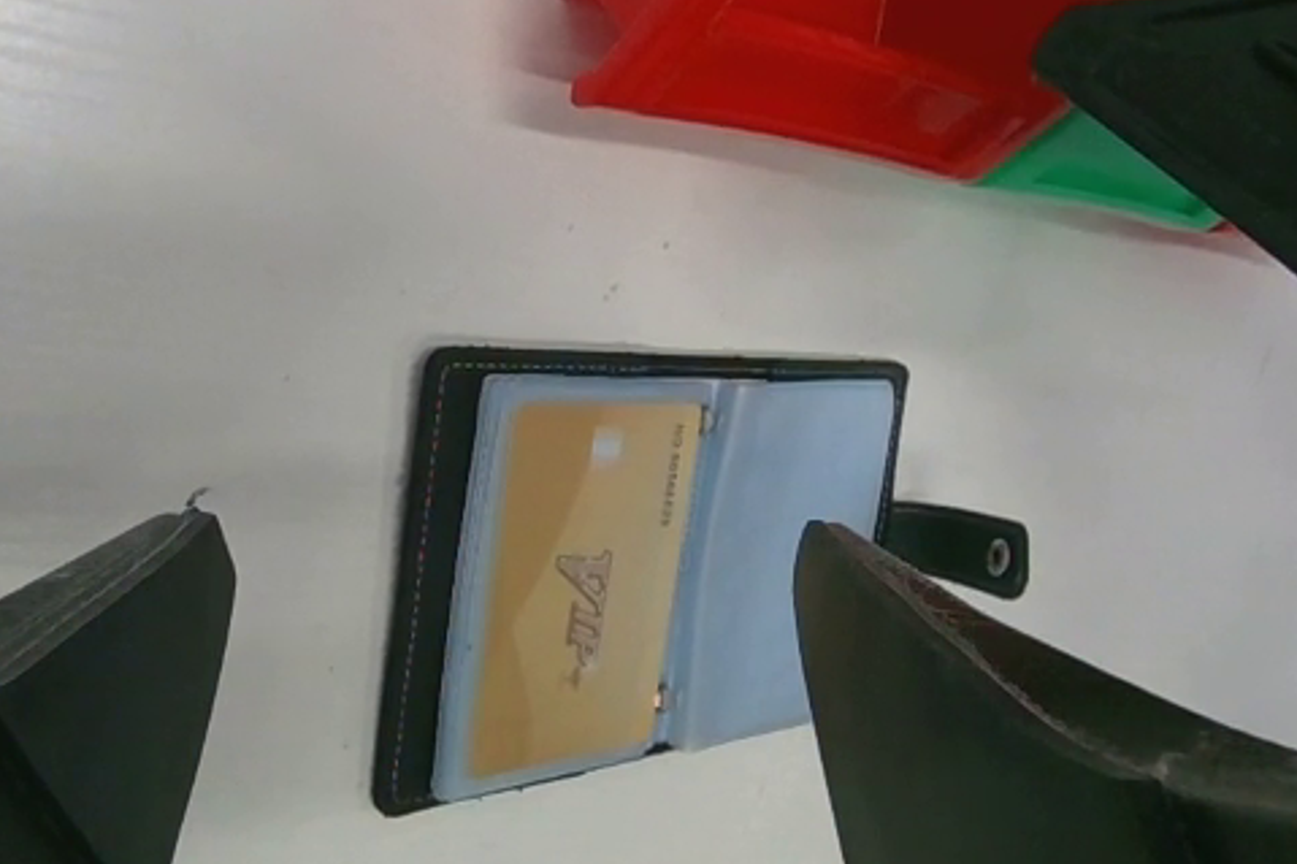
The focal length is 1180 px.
In the comparison between the gold credit card at pixel (597, 456) and the red bin at pixel (827, 44), the closer to the camera is the red bin.
The card holder at pixel (597, 654) appears at a camera distance of 10.9 inches.
The overall length of the gold credit card at pixel (597, 456) works out to 3.4 inches.
The estimated distance from the red bin at pixel (827, 44) to the gold credit card at pixel (597, 456) is 3.9 inches.
